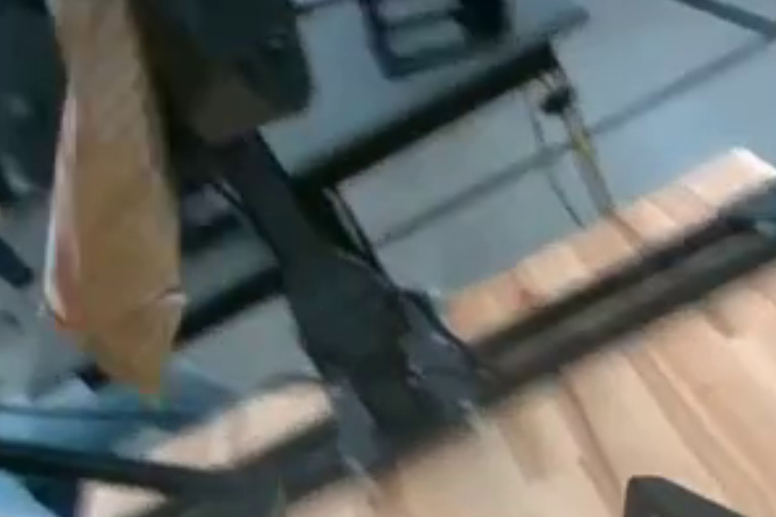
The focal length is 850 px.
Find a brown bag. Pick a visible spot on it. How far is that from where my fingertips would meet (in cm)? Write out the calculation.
Where the fingertips would meet: pixel (465, 511), depth ≈ 10.9 cm
Brown bag: pixel (108, 164), depth ≈ 15.2 cm
Forward = object depth - fingertip depth = 15.2 - 10.9 = 4.3 cm
Right of the fingertips ≈ -6.0 cm
Down from the fingertips ≈ -5.5 cm
Total distance = √(forward² + right² + down²) = √(4.3² + (-6.0)² + (-5.5)²) = 9.2 cm
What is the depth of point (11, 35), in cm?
17.9
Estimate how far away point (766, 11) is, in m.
2.88
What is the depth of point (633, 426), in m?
0.63
